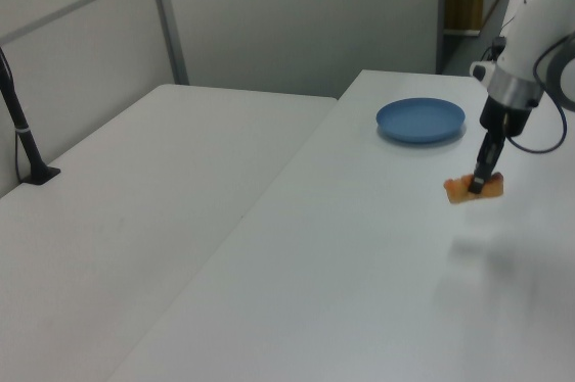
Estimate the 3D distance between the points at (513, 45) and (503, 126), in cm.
13.0
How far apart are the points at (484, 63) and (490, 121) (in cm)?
9.8
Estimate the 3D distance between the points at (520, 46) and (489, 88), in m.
0.089
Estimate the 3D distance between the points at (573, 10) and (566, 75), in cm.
12.1
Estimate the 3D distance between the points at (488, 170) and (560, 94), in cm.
20.5
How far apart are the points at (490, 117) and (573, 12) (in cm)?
19.8
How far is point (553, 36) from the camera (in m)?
0.919
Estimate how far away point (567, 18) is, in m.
0.908
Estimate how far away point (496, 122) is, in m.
1.021
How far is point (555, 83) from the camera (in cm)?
87.5
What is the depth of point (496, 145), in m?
1.043
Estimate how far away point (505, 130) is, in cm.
102.4
